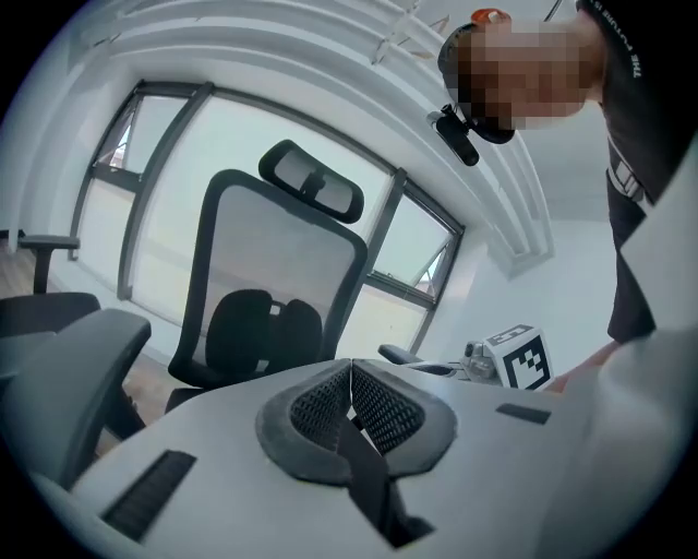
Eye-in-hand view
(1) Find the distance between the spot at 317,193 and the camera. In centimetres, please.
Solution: ~50.9 cm.
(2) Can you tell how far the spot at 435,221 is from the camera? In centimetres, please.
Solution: ~146.1 cm.
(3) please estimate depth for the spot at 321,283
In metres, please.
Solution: ~0.521 m.
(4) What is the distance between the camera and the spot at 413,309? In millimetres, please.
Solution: ~1487 mm.
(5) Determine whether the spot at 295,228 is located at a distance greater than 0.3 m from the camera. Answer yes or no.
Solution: Yes.
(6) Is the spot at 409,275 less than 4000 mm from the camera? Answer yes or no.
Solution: Yes.
